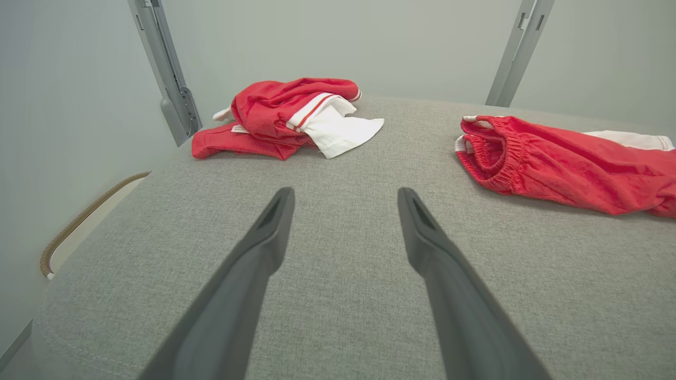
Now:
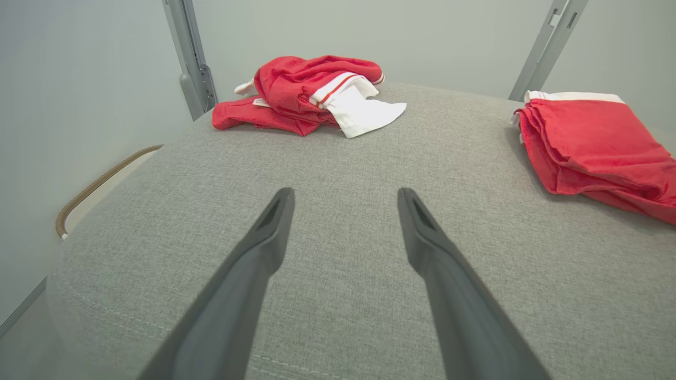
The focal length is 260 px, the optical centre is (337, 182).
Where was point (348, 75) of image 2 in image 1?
[325, 95]
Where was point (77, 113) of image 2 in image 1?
[57, 149]
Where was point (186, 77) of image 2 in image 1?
[166, 102]
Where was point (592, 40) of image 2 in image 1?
[561, 40]
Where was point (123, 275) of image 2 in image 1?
[108, 320]
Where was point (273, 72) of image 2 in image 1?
[250, 99]
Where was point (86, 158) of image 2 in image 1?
[68, 193]
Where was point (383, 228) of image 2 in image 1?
[365, 249]
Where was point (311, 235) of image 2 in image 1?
[295, 263]
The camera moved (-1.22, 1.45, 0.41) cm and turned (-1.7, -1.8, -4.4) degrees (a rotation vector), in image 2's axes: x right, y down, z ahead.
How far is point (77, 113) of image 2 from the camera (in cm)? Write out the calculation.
Same point in image 1: (57, 149)
Lens distortion: too large to triangulate
Estimated depth ≈ 46.4 cm
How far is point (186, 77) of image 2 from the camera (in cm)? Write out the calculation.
Same point in image 1: (166, 102)
Lens distortion: small
With the camera's turn undone = (166, 102) rotated by (1.7, 1.8, 4.4) degrees = (183, 83)
Parallax in y = 83 - 77 = 6 px, too small to triangulate
Estimated depth ≈ 74.9 cm
